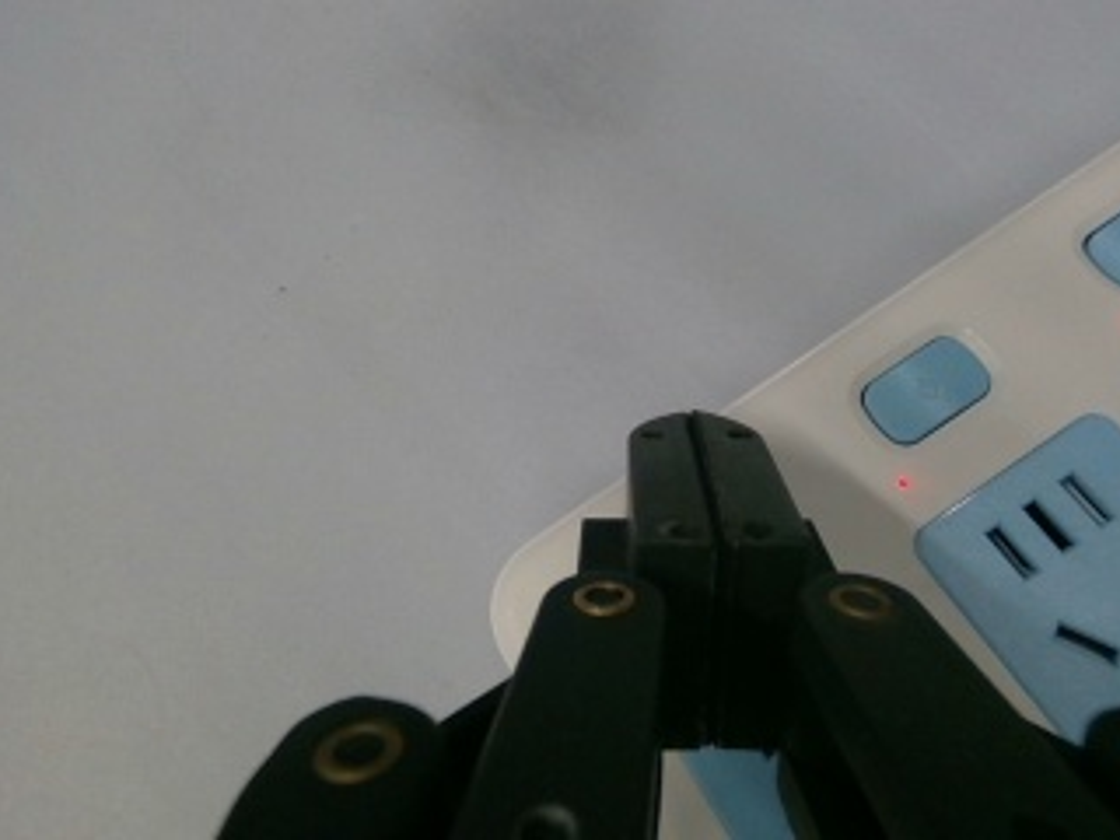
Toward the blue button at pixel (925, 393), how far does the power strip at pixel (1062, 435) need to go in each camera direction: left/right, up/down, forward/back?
0.7 inches left / 0.2 inches up / 0.2 inches forward.
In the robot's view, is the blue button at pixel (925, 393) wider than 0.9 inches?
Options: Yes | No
No
